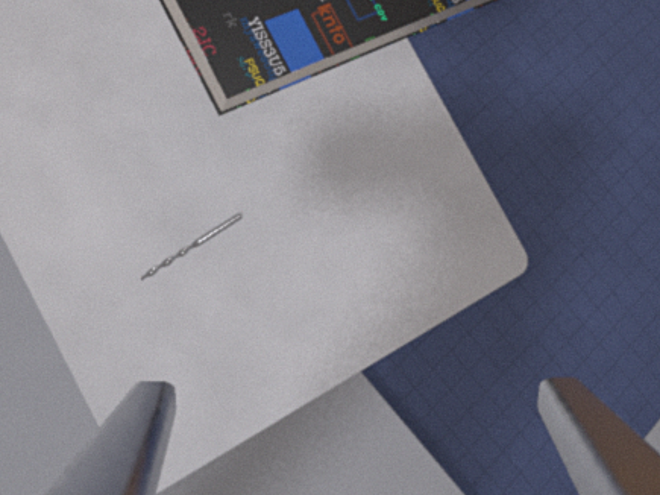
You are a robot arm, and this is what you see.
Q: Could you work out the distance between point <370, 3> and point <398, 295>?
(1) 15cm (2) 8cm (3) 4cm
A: 1
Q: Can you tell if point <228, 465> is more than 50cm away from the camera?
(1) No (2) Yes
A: 2
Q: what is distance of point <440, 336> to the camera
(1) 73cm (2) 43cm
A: 2
